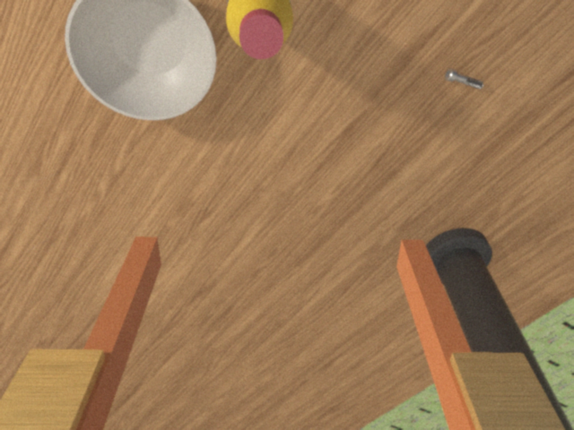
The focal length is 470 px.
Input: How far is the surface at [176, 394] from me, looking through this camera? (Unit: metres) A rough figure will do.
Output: 0.82 m
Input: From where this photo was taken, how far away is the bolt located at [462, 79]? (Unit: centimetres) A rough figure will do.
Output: 47 cm
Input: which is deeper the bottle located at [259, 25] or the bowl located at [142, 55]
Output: The bowl
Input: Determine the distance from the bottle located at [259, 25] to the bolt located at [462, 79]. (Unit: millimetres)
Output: 243 mm
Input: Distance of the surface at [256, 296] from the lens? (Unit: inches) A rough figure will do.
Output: 26 in
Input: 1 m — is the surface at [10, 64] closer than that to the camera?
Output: Yes
